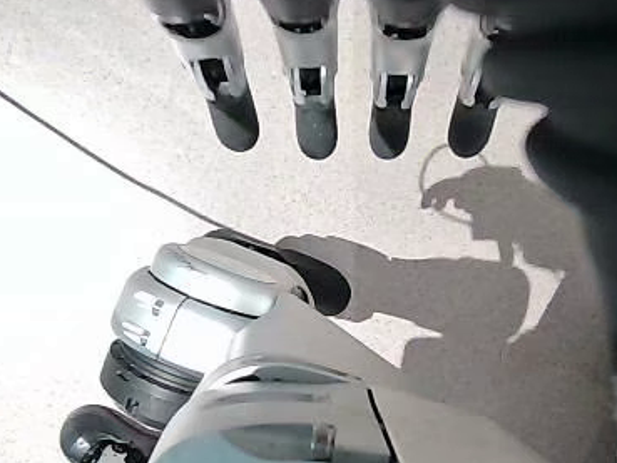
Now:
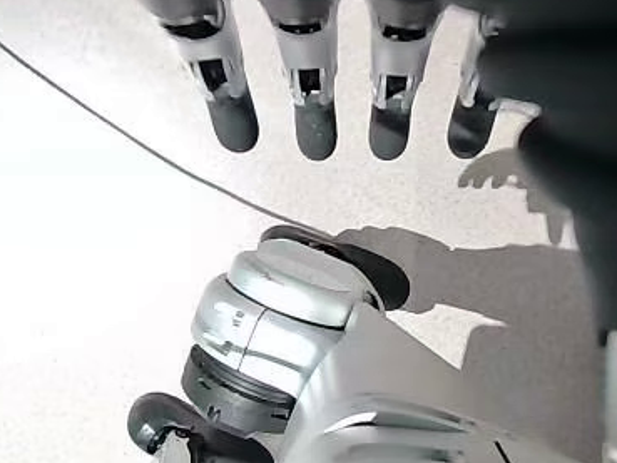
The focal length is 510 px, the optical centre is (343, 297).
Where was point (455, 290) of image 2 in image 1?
[396, 294]
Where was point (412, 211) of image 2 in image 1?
[351, 216]
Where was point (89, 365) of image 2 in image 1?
[14, 382]
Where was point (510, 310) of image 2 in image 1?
[449, 312]
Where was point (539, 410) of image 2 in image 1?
[480, 410]
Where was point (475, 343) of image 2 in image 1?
[417, 346]
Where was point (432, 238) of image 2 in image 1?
[370, 247]
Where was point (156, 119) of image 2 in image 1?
[85, 124]
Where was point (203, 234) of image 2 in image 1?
[137, 241]
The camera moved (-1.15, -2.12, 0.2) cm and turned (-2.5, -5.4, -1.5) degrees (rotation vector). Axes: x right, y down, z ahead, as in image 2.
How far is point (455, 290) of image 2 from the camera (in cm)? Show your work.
Same point in image 1: (396, 294)
Lens distortion: small
With the camera's turn undone = (396, 294) rotated by (2.5, 5.4, 1.5) degrees = (446, 274)
Parallax in y = 274 - 290 = -16 px
Pixels from centre = 274 - 297 = -23 px
Depth = (focal length * move down - pixels from centre * move ahead) / parallax = (510 * (-2.12) - (-23) * 0.2) / (-16) = (-1081.2 - (-4.6)) / (-16) = -1076.6 / (-16) = 67.3 cm
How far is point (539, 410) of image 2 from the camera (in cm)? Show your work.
Same point in image 1: (480, 410)
Lens distortion: small
With the camera's turn undone = (480, 410) rotated by (2.5, 5.4, 1.5) degrees = (529, 394)
Parallax in y = 394 - 410 = -16 px
Pixels from centre = 394 - 297 = 97 px
Depth = (focal length * move down - pixels from centre * move ahead) / parallax = (510 * (-2.12) - 97 * 0.2) / (-16) = (-1081.2 - 19.4) / (-16) = -1100.6 / (-16) = 68.8 cm
